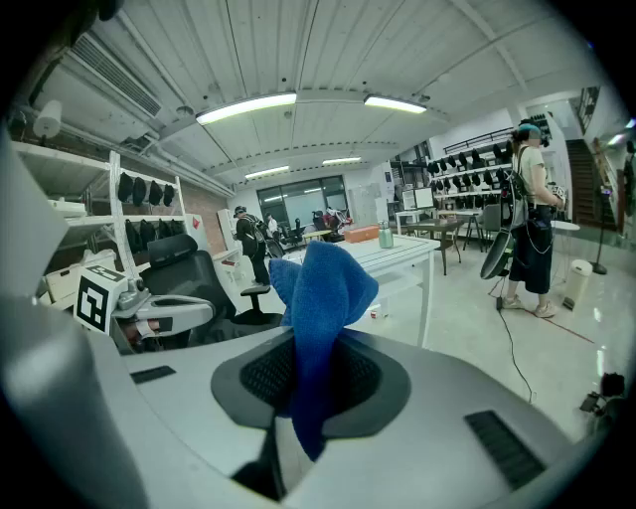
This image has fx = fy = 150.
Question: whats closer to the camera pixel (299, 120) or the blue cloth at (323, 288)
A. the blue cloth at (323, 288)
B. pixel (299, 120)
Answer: A. the blue cloth at (323, 288)

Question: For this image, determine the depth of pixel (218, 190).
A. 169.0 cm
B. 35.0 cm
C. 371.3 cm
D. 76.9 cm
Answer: C. 371.3 cm

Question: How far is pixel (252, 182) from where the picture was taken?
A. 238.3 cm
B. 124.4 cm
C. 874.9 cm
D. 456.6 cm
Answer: D. 456.6 cm

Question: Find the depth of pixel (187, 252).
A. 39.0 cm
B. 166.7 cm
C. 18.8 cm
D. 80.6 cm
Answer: D. 80.6 cm

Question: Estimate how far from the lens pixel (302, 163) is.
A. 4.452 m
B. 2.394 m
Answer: A. 4.452 m

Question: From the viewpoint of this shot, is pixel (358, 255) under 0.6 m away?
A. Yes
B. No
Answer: B. No

